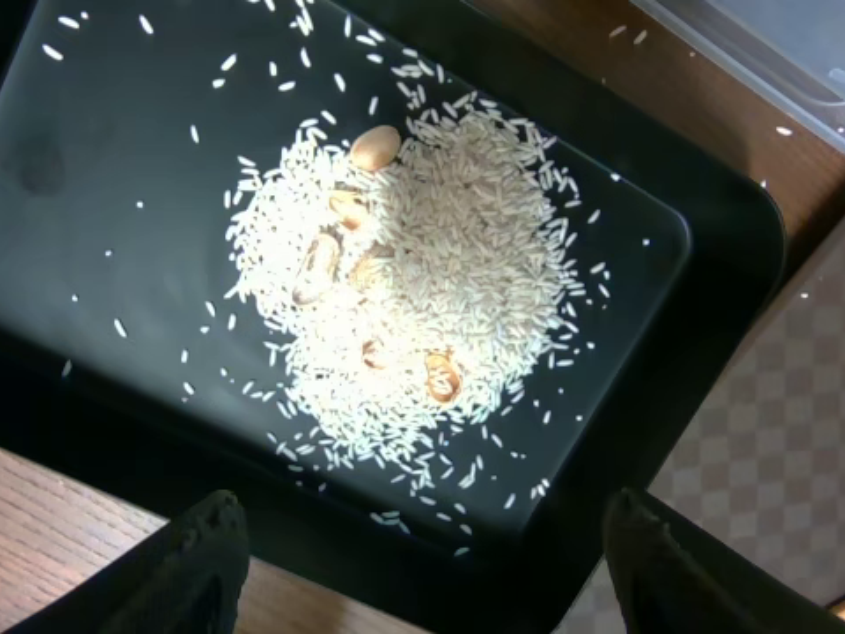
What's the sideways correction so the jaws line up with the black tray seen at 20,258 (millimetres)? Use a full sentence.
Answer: The side offset from the fingertips to the black tray seen at 20,258 works out to 144mm left.
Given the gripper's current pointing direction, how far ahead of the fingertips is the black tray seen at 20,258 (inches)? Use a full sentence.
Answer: Along the gripper's pointing direction, the black tray seen at 20,258 lies ahead of the fingertips by 4.8in.
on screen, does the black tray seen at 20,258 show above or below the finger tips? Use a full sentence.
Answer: The black tray seen at 20,258 appears above the finger tips in the picture.
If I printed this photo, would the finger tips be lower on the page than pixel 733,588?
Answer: No.
